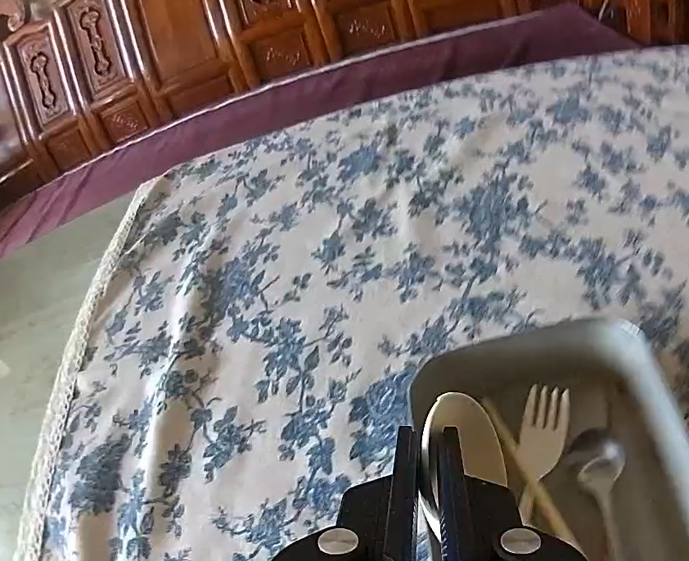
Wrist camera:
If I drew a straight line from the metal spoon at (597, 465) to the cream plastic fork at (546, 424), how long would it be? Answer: Approx. 4 centimeters
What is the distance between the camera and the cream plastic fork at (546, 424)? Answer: Approx. 24 centimeters
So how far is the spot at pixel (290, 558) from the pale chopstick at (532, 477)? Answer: Approx. 20 centimeters
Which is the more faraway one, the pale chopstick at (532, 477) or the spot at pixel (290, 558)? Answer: The pale chopstick at (532, 477)
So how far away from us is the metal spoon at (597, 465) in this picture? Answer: Approx. 22 centimeters
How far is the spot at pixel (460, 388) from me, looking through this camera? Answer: Approx. 26 centimeters
